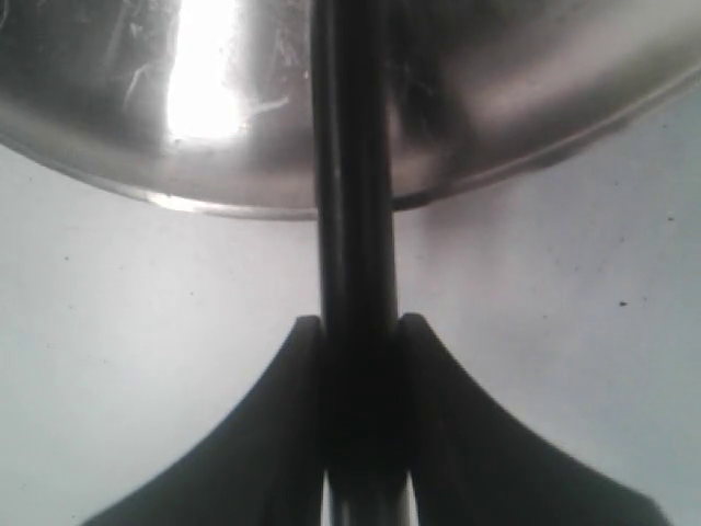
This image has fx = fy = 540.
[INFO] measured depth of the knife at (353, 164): 10.2cm
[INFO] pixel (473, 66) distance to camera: 11.6cm
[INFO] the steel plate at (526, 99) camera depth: 11.6cm
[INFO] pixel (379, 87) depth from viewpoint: 10.4cm
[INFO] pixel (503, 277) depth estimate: 13.7cm
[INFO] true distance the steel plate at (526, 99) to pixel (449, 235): 3.8cm
